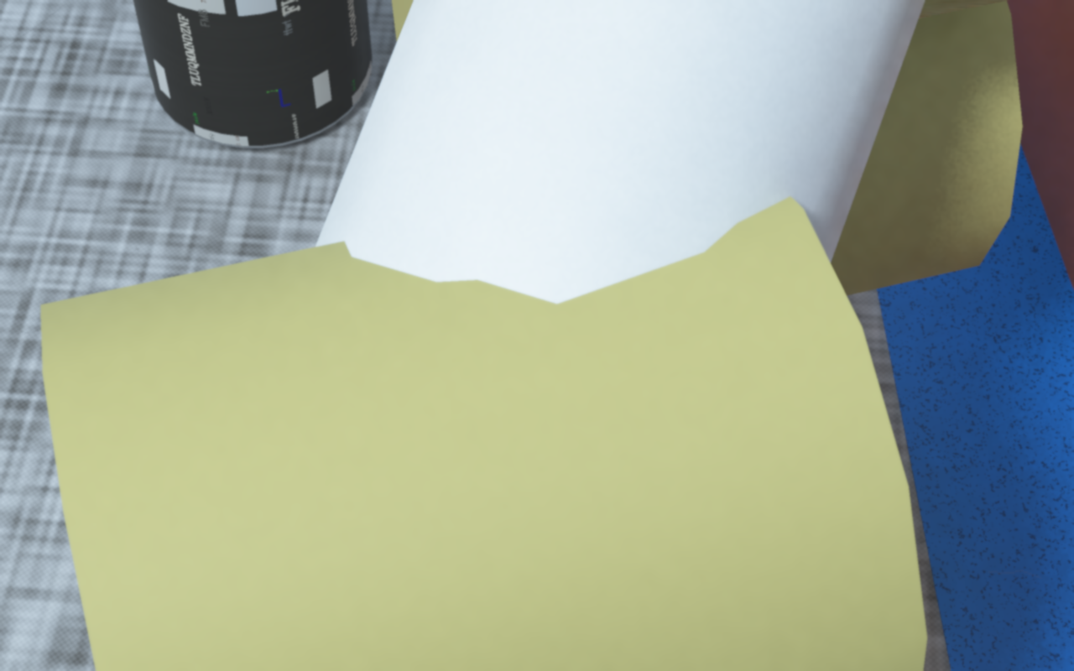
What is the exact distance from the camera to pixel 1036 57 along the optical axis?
0.520 metres

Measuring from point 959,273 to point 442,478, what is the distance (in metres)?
0.330

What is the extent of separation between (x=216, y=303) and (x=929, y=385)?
0.984 ft

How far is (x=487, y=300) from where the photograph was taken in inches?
8.65

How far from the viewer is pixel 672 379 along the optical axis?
0.699 feet

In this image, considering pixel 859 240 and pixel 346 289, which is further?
pixel 859 240

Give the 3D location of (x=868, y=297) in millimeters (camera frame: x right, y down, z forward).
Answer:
(92, -11, 506)

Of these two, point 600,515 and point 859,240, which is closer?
point 600,515

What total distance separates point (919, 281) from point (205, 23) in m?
0.208

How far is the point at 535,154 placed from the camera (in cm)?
22.4

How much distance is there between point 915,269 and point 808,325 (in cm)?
13.0

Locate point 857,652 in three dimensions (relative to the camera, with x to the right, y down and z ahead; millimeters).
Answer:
(38, 38, 217)

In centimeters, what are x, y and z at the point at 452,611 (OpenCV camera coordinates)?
(-0.9, 3.1, 20.5)

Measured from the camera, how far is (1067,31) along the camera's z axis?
19.50 inches

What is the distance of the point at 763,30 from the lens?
8.95 inches

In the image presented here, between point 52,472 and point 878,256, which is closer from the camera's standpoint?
point 878,256

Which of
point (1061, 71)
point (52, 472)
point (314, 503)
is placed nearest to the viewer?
point (314, 503)

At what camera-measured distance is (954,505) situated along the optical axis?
465 mm

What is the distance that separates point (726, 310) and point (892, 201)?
0.112 meters

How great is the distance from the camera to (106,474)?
0.204 m

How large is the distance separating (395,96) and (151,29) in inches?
11.34

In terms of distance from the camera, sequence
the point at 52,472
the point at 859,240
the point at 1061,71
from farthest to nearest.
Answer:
the point at 1061,71, the point at 52,472, the point at 859,240

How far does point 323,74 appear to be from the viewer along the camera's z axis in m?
0.520
